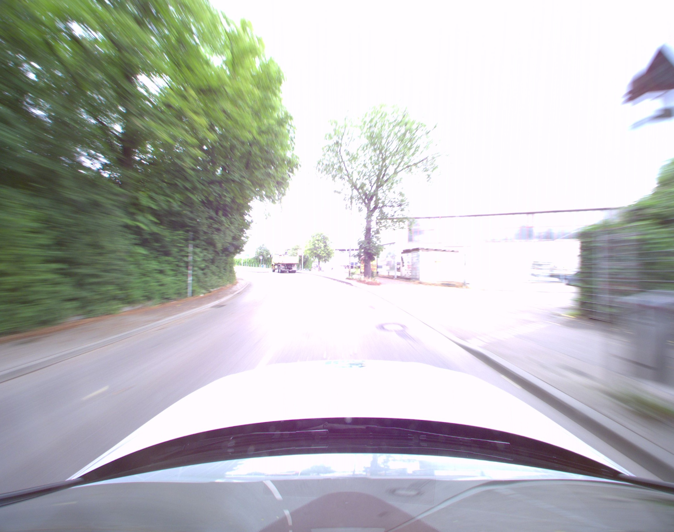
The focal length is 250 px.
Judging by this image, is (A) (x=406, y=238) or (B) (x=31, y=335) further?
(A) (x=406, y=238)

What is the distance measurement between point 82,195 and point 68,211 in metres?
0.51

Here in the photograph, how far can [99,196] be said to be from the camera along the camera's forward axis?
22.9 ft

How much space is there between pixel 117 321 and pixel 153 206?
4236mm

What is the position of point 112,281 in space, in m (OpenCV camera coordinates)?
(-7.02, 0.53, 7.73)

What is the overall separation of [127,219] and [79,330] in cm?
443

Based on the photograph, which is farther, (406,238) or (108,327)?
(406,238)

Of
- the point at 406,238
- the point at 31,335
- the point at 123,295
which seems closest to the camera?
the point at 31,335

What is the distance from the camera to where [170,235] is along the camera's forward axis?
10.5 m

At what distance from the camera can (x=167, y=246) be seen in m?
10.3

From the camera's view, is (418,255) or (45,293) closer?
(45,293)

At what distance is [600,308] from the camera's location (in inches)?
249

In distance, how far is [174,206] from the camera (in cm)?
945

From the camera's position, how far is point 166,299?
996 cm

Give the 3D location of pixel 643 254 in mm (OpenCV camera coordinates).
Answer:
(6551, -216, 5474)

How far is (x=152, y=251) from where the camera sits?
9.89 meters

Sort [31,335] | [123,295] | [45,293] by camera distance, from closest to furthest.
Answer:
[31,335] → [45,293] → [123,295]

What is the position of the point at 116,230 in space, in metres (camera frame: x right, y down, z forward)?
(-6.57, -0.98, 7.36)

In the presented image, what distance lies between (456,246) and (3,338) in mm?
41973

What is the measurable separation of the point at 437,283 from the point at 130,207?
17.4 m

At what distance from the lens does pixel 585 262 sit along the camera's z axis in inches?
271

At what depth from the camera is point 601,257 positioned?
6.33 m

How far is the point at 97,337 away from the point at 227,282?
12126 millimetres
